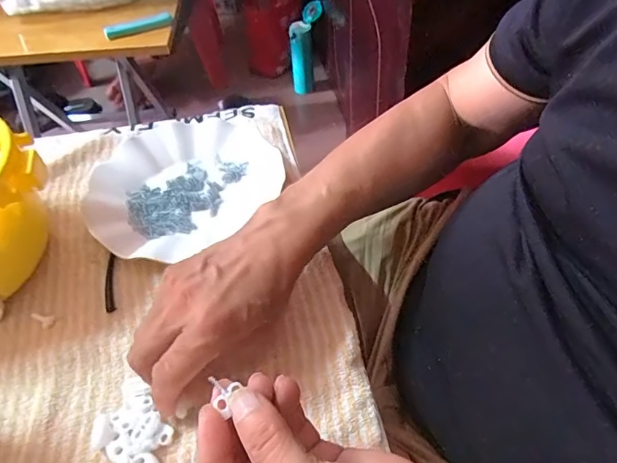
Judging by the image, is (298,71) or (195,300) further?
(298,71)

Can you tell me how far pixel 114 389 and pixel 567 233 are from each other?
1.052 ft

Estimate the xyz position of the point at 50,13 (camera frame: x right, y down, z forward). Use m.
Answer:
(-0.398, -0.337, 0.726)

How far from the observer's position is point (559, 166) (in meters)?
0.25

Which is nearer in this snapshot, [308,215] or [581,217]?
[581,217]

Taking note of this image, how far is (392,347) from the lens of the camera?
422 mm

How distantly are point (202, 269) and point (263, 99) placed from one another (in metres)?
1.30

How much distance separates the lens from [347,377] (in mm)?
330

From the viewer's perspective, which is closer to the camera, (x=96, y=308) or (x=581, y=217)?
(x=581, y=217)

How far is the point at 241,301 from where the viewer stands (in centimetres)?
29.5

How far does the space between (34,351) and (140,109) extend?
1.18 meters

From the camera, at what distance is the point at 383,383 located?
40.6cm

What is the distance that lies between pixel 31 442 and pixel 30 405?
0.089ft

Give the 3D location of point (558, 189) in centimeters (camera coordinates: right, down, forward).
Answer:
(14.3, -2.4, 25.3)

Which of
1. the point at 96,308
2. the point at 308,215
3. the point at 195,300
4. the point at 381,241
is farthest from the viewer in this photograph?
the point at 381,241

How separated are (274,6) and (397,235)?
4.162 ft

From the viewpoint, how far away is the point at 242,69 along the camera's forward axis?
1510 millimetres

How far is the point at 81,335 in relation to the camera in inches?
14.43

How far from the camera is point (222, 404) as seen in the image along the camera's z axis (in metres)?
0.24

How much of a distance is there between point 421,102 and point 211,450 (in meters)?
0.33

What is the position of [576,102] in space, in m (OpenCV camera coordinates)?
(0.149, -0.072, 0.245)

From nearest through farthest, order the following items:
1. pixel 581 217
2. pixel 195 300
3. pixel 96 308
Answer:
pixel 581 217, pixel 195 300, pixel 96 308

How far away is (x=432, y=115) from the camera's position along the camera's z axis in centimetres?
39.8
